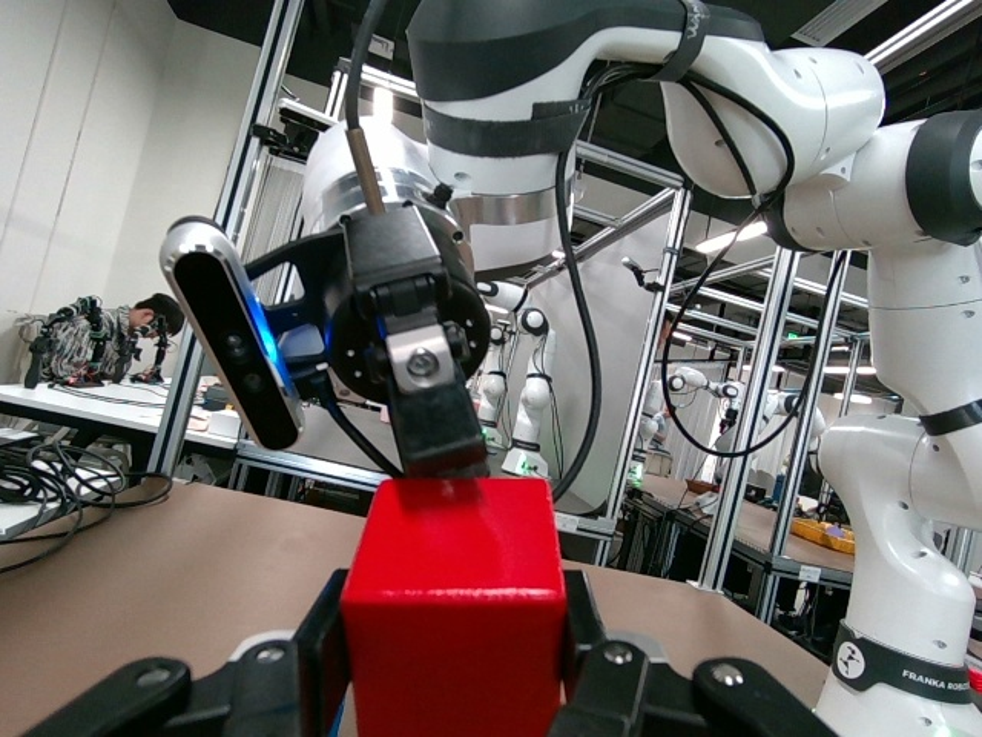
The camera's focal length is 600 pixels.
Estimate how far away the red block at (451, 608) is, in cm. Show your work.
Physical size ≈ 4.6 cm
Edges: (342, 608), (565, 608)
Apparent size = 565 − 342 = 223 px
Depth = focal length × physical size ÷ apparent size = 600 × 4.6 ÷ 223 = 12.4 cm
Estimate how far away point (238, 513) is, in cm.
104.0
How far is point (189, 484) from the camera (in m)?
1.154
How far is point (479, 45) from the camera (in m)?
0.298
